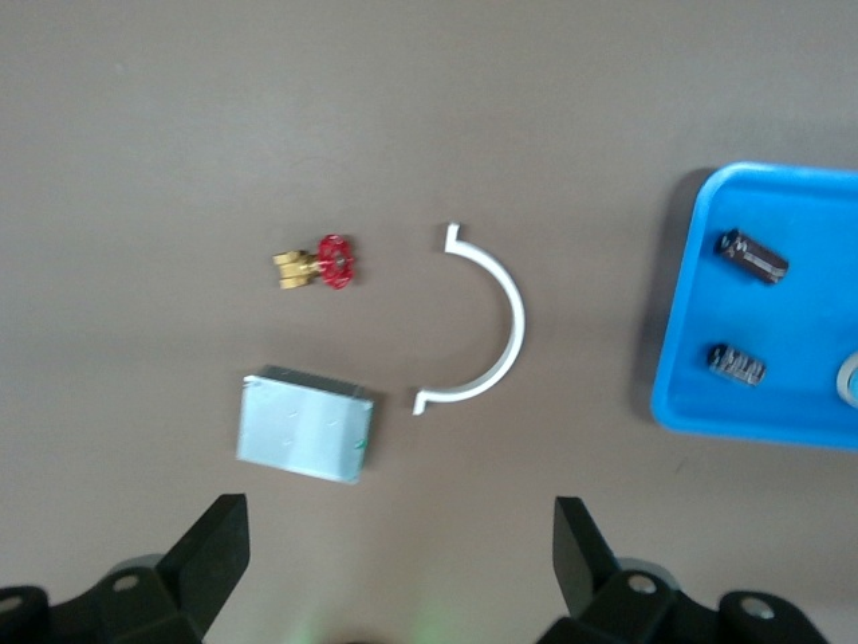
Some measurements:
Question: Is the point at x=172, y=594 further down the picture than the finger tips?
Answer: Yes.

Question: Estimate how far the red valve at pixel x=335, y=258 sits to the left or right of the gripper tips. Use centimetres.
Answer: Left by 8 centimetres.

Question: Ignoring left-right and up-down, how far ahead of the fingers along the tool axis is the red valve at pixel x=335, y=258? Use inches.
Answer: 13 inches.

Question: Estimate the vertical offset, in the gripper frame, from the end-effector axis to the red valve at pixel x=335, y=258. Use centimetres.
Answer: Up by 10 centimetres.

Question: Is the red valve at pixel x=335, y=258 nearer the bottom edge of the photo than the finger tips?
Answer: No.

